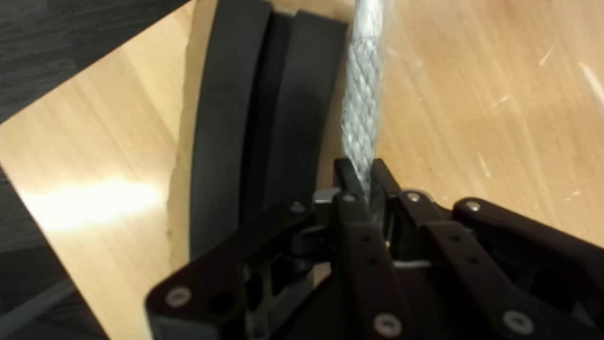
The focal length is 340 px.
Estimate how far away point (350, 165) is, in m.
0.162
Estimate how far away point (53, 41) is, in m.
1.062
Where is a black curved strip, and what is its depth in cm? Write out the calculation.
Position in the image: (242, 15)
Opposite edges: (196, 125), (244, 132)
Span in the image = √((244 − 196)² + (132 − 125)²) = 49 px
Physical span ≈ 2.5 cm
Depth = focal length × physical span ÷ span in the image = 340 × 2.5 ÷ 49 = 17.3 cm
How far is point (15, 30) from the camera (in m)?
1.066
